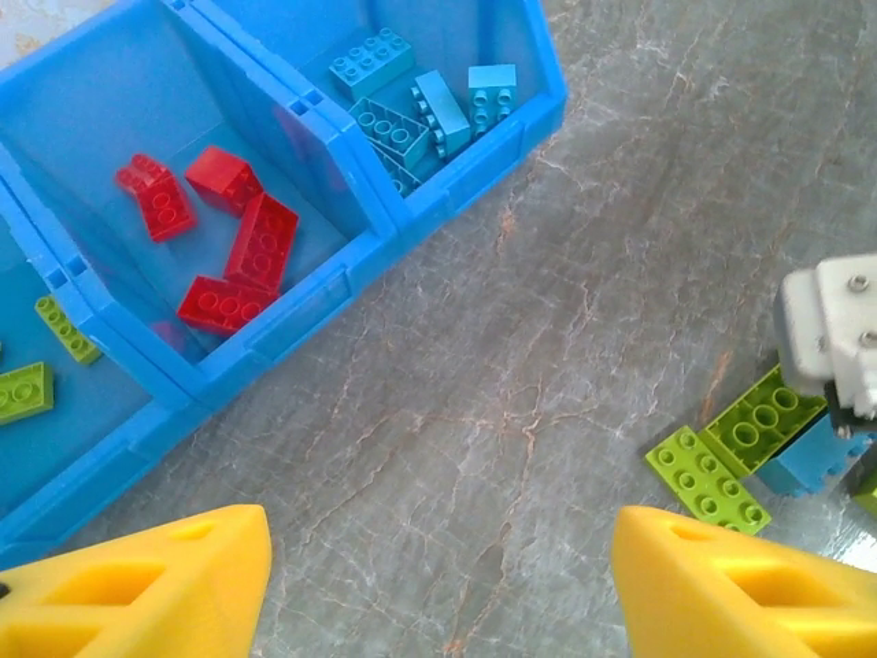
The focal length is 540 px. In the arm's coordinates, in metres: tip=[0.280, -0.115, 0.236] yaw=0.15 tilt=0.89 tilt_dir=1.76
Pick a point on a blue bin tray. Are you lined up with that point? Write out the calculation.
Blue bin tray: at (466, 172)
Spot straight below the gripper: (467, 567)
Error right in the picture ≈ 0.008 m
Error up in the picture ≈ 0.229 m
Picture right, in the arm's axes = (cos(yaw), sin(yaw)) = (cos(0.15), sin(0.15)) = (0.989, 0.149)
Picture up, in the arm's axes = (-sin(yaw), cos(yaw)) = (-0.149, 0.989)
Move = error right × picture right + error up × picture up = 0.008 × (0.989, 0.149) + 0.229 × (-0.149, 0.989) = (-0.026, 0.228) m
New position = tip + move = (0.280, -0.115) + (-0.026, 0.228) = (0.254, 0.113) m
Distance to move = √((-0.026)² + 0.228²) = 0.229 m
Lined up (within 0.02 m)? 0.229 ≥ 0.02, so no
